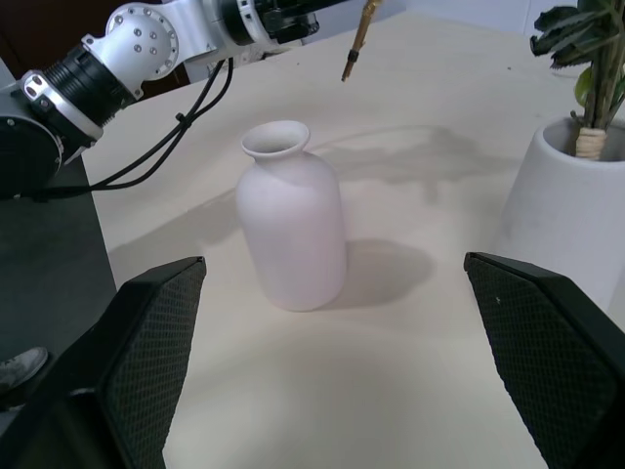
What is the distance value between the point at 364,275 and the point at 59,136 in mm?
266

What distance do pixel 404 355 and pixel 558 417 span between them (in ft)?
0.73

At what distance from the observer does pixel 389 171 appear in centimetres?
44.6

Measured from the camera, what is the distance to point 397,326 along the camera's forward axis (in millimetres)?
300

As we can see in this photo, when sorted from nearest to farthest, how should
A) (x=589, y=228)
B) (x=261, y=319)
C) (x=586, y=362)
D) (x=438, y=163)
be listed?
1. (x=586, y=362)
2. (x=589, y=228)
3. (x=261, y=319)
4. (x=438, y=163)

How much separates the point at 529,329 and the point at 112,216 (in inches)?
18.46

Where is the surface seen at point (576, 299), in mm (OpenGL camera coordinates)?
(49, -12, -69)

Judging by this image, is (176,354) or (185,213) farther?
(185,213)

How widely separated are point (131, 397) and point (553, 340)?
7.2 centimetres

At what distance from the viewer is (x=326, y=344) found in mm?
296

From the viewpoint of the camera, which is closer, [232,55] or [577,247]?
[577,247]

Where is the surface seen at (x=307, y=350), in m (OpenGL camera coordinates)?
(0.000, -0.090, -0.295)

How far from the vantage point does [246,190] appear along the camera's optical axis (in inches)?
10.38

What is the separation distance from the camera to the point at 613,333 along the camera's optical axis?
0.06 m

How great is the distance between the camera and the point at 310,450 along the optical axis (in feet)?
0.78

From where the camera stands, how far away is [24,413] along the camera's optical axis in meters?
0.05

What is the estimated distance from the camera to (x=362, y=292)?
0.33 meters

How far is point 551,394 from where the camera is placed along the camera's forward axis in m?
0.07

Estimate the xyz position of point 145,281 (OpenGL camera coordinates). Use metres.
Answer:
(-0.032, -0.010, -0.076)

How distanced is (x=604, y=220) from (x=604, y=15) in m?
0.10

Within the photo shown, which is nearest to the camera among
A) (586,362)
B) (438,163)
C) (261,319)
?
(586,362)

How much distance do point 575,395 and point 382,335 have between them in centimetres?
23.9
